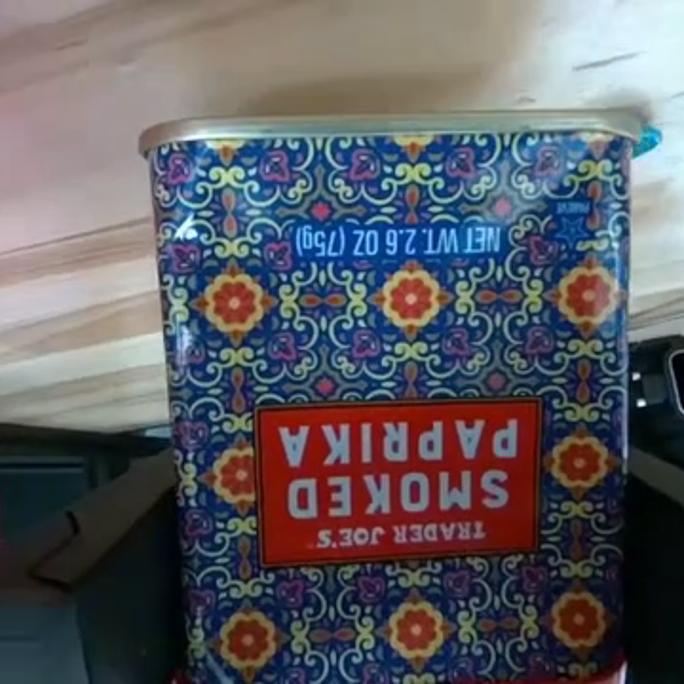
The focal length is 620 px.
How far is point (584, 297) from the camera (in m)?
0.075
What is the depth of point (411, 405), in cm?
7.5
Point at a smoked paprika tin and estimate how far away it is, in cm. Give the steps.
Position in the image: (394, 247)
Edges: (169, 401), (625, 395)
Size in the image = sqrt((625 - 169)**2 + (401 - 395)**2) = 456 px
True size ~ 5.7 cm
Depth = focal length * true size / size in the image = 620 * 5.7 / 456 = 7.8 cm
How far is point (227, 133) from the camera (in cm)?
7.1
